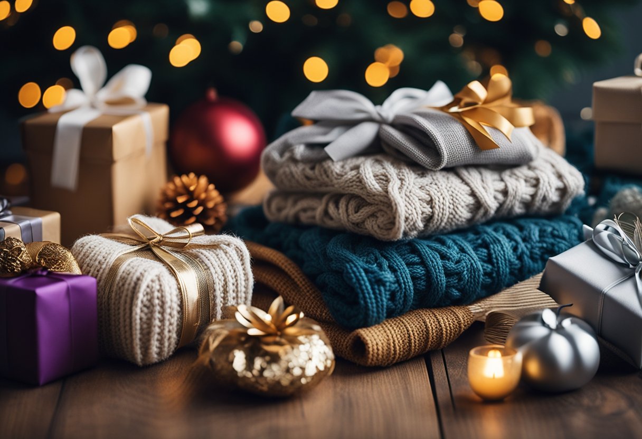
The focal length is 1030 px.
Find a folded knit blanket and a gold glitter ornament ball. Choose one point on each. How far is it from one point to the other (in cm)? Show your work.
Folded knit blanket: pixel (412, 264), depth ≈ 85.8 cm
Gold glitter ornament ball: pixel (268, 351), depth ≈ 76.8 cm
Difference in the image plane ≈ 13.1 cm
Depth difference = 85.8 − 76.8 = 9.0 cm
Straight-line distance = √(difference in the image plane² + depth difference²) = √(13.1² + 9.0²) = 15.9 cm
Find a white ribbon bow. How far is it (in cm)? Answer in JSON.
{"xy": [361, 115], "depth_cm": 93.2}
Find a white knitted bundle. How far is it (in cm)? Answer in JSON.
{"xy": [412, 193], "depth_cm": 86.1}
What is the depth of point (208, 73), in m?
1.317
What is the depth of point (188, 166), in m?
1.164
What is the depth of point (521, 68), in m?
1.385
